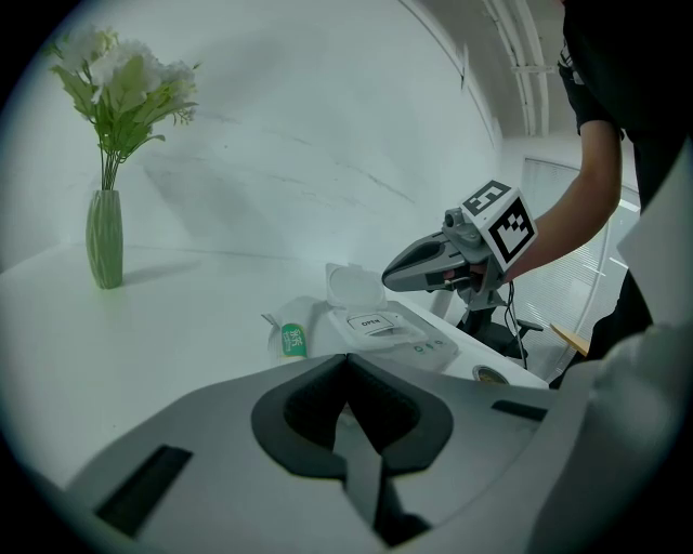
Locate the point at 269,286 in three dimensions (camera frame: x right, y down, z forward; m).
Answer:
(-0.145, 0.018, 0.282)

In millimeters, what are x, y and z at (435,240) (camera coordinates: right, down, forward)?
(127, -52, 219)

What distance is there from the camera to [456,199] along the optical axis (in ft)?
3.123

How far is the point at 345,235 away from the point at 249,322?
1.455ft

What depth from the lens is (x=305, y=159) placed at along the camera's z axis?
39.3cm

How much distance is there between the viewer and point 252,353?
0.472 ft

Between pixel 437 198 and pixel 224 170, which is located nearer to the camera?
pixel 224 170

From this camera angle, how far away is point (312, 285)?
0.348 meters

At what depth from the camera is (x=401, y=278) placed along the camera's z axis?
0.660ft

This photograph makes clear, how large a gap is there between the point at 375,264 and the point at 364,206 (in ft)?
0.825

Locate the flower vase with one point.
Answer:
[105,240]

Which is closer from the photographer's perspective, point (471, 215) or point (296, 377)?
point (296, 377)

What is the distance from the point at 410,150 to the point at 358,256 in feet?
1.744

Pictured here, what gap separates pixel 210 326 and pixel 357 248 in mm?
527

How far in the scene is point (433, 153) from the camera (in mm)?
675

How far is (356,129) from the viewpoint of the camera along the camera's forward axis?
0.432 metres

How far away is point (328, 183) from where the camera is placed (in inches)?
18.02

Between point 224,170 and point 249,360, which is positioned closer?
point 249,360
